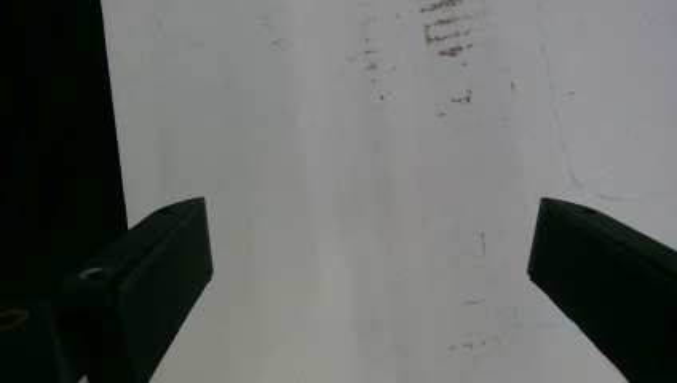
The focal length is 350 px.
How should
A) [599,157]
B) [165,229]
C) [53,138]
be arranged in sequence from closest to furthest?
[165,229] < [599,157] < [53,138]

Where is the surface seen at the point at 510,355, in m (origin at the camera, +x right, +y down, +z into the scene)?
(0.113, 0.106, 0.224)

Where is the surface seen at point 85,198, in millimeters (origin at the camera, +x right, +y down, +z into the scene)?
(-232, 6, 317)

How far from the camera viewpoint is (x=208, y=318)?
0.764 feet

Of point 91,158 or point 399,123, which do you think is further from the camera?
point 91,158

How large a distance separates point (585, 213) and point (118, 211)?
0.349m

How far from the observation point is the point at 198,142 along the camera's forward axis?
238 mm

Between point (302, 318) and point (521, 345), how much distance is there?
14.4 centimetres

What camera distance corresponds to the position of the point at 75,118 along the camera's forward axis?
12.70 inches

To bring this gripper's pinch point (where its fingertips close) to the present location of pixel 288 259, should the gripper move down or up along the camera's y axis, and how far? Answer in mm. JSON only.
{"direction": "down", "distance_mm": 37}

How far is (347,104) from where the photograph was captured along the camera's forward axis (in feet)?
0.770

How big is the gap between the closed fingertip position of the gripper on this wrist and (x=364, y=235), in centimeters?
12.1

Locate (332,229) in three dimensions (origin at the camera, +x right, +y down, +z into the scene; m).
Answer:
(-0.003, 0.024, 0.232)

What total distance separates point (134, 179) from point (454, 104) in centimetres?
22.5

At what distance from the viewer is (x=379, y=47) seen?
0.235 meters

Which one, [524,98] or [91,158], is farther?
[91,158]

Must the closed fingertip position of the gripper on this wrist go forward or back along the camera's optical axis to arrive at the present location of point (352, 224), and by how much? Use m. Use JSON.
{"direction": "forward", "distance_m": 0.119}

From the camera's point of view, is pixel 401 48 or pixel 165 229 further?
pixel 401 48

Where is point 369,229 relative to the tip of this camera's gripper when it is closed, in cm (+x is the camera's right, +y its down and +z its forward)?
(1.3, 1.6, 11.9)

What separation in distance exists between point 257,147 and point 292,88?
47 mm

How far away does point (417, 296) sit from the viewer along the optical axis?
228mm

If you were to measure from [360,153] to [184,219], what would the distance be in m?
0.162

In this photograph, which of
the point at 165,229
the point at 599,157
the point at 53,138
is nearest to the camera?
the point at 165,229

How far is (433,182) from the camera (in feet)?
0.756

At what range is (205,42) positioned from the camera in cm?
24.1

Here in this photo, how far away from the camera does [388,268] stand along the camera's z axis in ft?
0.753

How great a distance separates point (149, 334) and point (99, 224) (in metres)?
0.308
